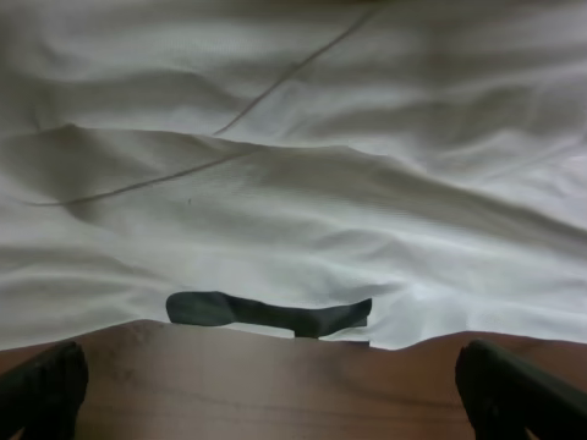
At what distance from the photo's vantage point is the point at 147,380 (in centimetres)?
19.6

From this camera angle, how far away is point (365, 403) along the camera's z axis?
231mm

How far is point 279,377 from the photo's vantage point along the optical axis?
0.209 meters

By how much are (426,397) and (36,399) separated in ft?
0.719

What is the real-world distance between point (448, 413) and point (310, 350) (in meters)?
0.114

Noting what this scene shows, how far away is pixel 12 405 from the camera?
0.066m

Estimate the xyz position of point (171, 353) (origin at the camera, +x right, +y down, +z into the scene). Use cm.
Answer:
(-5.9, 6.5, 18.9)

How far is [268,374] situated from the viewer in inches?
8.12

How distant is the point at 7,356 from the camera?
6.81 inches

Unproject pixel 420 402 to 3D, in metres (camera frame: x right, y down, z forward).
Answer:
(0.075, 0.109, 0.239)

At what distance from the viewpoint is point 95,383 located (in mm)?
191

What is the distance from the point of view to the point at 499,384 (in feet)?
0.265

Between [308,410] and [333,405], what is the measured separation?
0.047ft

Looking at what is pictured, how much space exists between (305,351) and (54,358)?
139mm

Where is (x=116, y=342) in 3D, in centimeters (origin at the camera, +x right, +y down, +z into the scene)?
(-8.2, 5.7, 18.0)

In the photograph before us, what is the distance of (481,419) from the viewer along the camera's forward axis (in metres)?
0.088
